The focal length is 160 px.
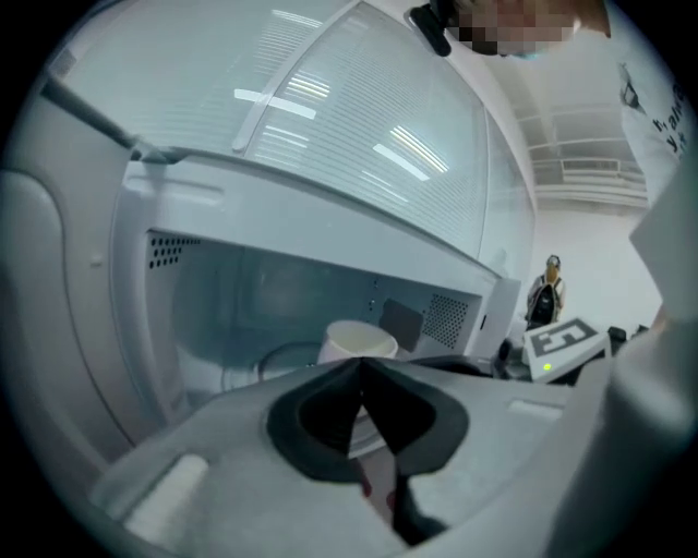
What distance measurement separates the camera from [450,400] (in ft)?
0.161

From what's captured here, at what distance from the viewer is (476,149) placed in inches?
29.54

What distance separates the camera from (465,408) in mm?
42

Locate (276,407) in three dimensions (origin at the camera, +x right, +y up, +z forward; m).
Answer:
(-0.030, -0.052, 0.052)

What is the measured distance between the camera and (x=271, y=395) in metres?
0.060

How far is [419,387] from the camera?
0.209 feet

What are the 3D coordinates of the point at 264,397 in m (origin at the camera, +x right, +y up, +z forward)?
(-0.038, -0.053, 0.058)

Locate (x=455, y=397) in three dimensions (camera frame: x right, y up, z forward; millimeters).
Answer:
(41, -47, 50)

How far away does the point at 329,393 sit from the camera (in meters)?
0.074

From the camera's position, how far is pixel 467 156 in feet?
2.306

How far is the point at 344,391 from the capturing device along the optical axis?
84 millimetres

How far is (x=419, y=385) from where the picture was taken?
65mm
